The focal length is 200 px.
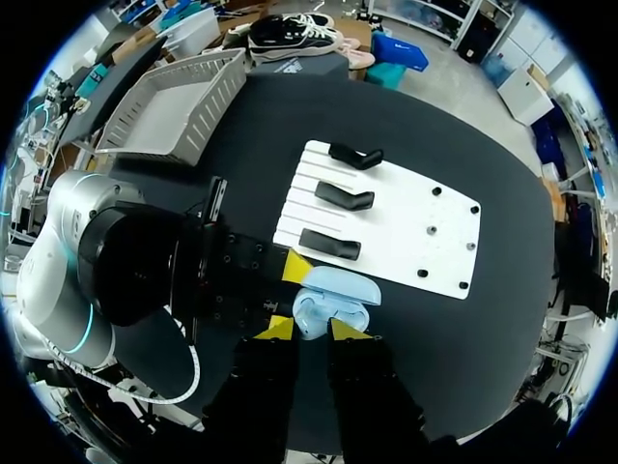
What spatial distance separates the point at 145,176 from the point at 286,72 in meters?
0.470

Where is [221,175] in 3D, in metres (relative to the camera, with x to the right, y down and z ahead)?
(-0.140, -0.103, 0.277)

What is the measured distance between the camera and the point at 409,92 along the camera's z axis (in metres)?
1.093

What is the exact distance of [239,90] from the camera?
297mm

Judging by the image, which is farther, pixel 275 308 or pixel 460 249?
pixel 460 249

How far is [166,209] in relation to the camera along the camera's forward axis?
276 mm

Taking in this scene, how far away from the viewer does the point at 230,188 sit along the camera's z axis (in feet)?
0.898

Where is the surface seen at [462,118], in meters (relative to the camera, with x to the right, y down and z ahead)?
(1.189, -0.994, 1.072)

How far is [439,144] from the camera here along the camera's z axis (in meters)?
0.272

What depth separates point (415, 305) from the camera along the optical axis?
250mm

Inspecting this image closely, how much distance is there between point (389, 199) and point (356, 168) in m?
0.061

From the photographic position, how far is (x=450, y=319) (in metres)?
0.245

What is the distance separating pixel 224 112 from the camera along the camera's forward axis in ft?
0.955

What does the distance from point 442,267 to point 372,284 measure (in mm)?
198

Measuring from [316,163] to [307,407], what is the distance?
1.198 feet

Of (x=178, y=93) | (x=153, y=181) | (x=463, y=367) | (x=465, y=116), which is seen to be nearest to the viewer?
(x=463, y=367)

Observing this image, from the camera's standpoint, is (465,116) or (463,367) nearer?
(463,367)
